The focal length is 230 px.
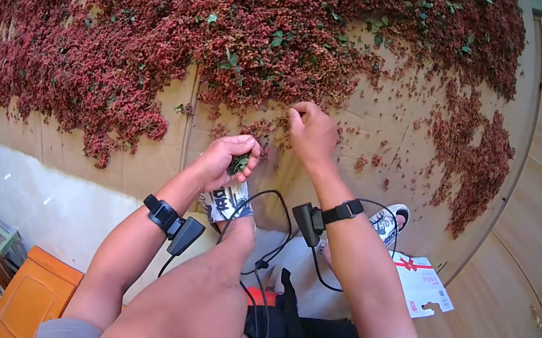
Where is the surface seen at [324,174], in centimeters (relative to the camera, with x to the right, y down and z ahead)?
(8.4, 0.9, 35.2)

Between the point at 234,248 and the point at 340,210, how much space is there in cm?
19.7

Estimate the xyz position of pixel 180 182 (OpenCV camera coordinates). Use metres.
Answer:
(-0.141, 0.022, 0.340)

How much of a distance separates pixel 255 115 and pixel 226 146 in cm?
13.0

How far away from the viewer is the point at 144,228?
292 mm

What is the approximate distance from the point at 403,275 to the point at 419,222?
0.177 m

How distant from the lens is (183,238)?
1.061ft

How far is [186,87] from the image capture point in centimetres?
40.6

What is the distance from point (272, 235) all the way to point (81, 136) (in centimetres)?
59.1

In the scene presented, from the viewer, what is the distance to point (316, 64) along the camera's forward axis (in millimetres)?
395

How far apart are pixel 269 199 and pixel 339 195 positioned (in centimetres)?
22.8

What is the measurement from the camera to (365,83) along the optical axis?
431mm

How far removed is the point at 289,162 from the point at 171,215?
0.282m

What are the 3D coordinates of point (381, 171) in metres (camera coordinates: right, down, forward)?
(0.280, 0.005, 0.529)

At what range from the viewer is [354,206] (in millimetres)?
333

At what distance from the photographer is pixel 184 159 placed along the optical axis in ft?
1.527

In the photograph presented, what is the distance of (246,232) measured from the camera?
0.445 meters

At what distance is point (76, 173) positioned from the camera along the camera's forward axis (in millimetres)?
474
